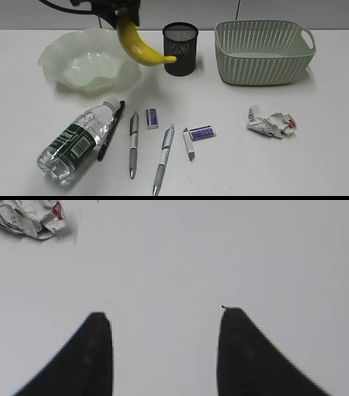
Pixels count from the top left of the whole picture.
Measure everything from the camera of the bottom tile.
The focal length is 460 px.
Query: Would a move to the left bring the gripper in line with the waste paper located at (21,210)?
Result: Yes
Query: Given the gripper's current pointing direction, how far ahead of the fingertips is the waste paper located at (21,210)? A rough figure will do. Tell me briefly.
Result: The axial distance from the jaws to the waste paper located at (21,210) is 29 cm.
